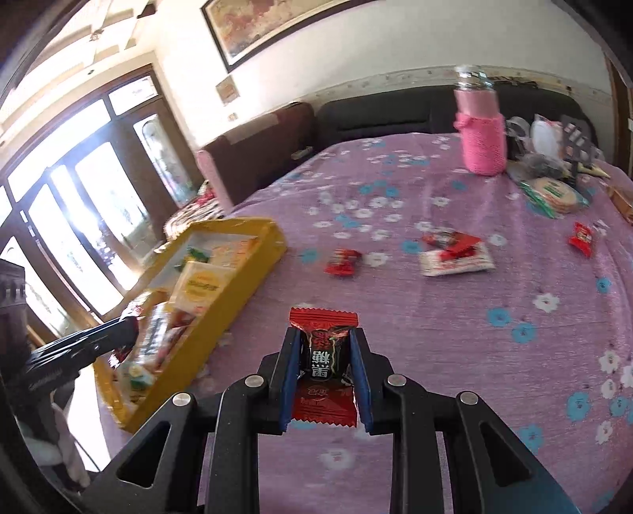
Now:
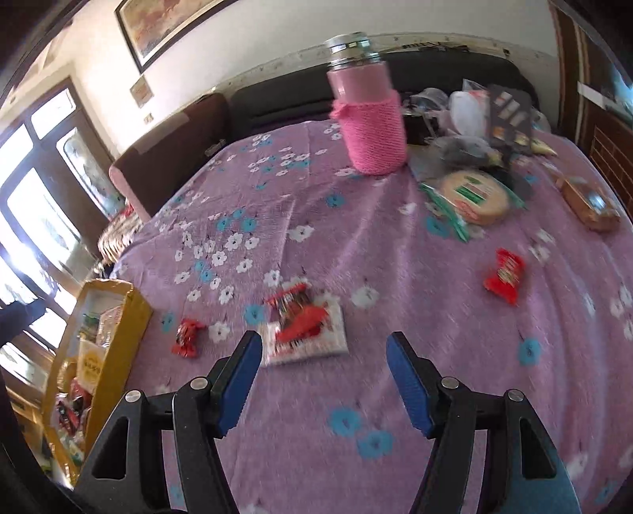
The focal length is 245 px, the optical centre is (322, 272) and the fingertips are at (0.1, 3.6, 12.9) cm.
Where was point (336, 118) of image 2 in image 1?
[459, 126]
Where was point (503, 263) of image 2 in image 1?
[579, 230]
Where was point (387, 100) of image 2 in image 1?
[496, 118]
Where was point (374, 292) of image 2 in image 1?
[502, 238]
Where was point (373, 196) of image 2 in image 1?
[487, 186]
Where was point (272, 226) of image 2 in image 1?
[412, 195]
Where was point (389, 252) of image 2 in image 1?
[506, 218]
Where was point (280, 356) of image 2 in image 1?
[445, 269]
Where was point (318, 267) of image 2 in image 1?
[458, 222]
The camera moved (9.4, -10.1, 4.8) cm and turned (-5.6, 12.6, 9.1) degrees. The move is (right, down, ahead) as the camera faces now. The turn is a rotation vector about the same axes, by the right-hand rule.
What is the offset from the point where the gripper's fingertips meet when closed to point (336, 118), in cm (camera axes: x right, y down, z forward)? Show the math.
Same point in image 1: (459, 126)
Lens distortion: too large to triangulate
Depth: about 25.2 cm
Right of the camera: about 1.6 cm
Down from the camera: about -18.6 cm
Offset = (right, down, depth) - fingertips = (1.6, -18.6, 25.2) - (0.1, 3.6, 12.9) = (1.5, -22.2, 12.3) cm
Between the fingers? no
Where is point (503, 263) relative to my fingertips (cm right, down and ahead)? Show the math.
Same point in image 1: (579, 230)
Lens distortion: too large to triangulate
Depth: about 15.8 cm
Right of the camera: about 14.5 cm
Down from the camera: about -0.7 cm
Offset = (right, down, depth) - fingertips = (14.5, -0.7, 15.8) - (0.1, 3.6, 12.9) = (14.4, -4.3, 2.9) cm
Between the fingers? no
